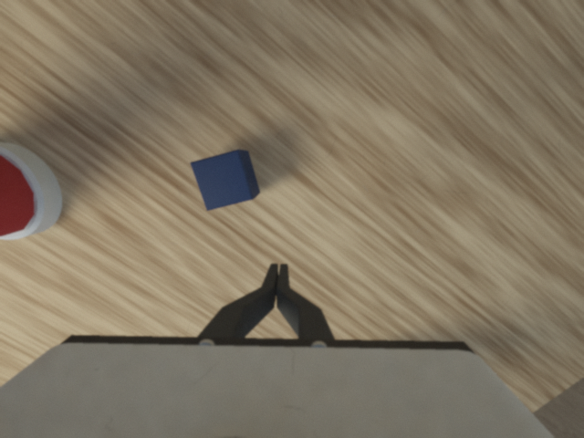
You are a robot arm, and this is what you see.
<question>Distance between the cube @ (x=225, y=179) and the spot at pixel (x=385, y=320) please
Answer in inches. Return JSON.</question>
<answer>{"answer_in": 8.9}</answer>
<question>In three-dimensional space, how far apart are the spot at pixel (x=212, y=19) and the spot at pixel (x=334, y=11) (inches)? Return JSON.</question>
<answer>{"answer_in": 3.9}</answer>
<question>Which is farther out, the cube @ (x=225, y=179) or the spot at pixel (x=385, y=320)? Return JSON.</question>
<answer>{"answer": "spot at pixel (x=385, y=320)"}</answer>
<question>How far into the scene is the spot at pixel (x=212, y=19), counting from the camera (inches)? Return JSON.</question>
<answer>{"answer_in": 7.5}</answer>
<question>Check whether the distance from the camera to the spot at pixel (x=334, y=11) exceeds 10 inches. Return JSON.</question>
<answer>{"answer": false}</answer>
<question>depth of the spot at pixel (x=448, y=95)
Answer in inches. Return JSON.</question>
<answer>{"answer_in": 8.0}</answer>
<question>Does the spot at pixel (x=157, y=297) fall at a range of less than 20 inches from the camera? Return JSON.</question>
<answer>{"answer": true}</answer>
